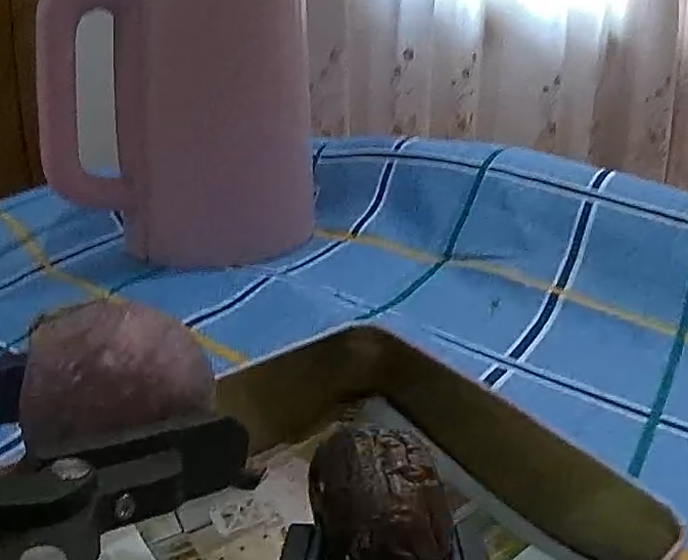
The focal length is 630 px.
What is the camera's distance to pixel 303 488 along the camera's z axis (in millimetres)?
223

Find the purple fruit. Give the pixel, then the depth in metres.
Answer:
[115, 378], 0.125 metres

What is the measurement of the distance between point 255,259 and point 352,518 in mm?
324

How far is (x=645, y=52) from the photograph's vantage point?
1.19 m

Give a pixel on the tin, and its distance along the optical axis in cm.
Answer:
(533, 464), 19.3 cm

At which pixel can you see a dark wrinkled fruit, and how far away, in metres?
(383, 535), 0.096 metres

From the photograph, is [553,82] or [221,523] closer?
[221,523]

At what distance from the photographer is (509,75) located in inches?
46.08

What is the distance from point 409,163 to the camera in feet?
1.51

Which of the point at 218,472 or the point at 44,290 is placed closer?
the point at 218,472

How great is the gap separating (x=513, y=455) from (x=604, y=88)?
1277mm

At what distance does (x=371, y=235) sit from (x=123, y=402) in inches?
12.78

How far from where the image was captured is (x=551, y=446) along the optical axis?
0.603 feet

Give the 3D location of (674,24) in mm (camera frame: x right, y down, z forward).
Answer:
(688, -578, 1139)

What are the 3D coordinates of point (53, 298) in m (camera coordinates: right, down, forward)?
(-0.183, 0.006, 0.368)

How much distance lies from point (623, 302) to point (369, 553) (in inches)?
11.46

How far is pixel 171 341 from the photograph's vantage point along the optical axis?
13.7cm

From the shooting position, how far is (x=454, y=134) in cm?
116.4

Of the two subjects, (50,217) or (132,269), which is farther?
(50,217)

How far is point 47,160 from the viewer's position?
35.9 cm
